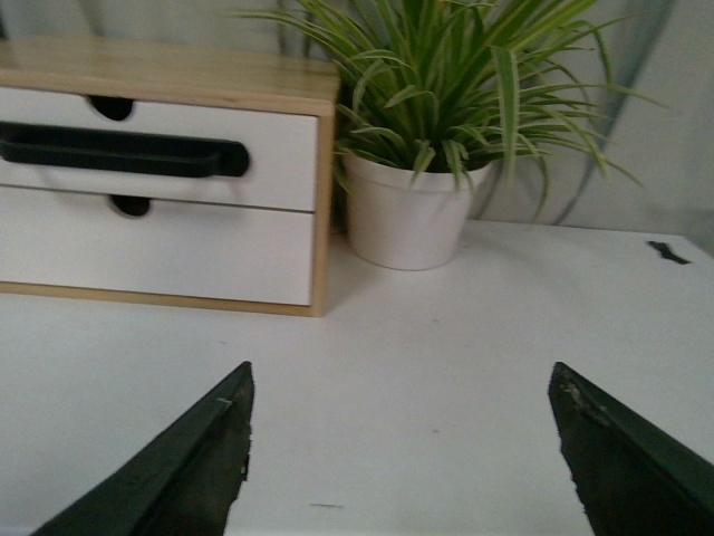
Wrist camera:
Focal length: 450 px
Left of the end effector or right of it, where's the drawer seen at (167,152)? Easy: left.
Approach-axis distance from fingertips to the drawer seen at (167,152), please. No need to be exact. About 27 cm, forward only.
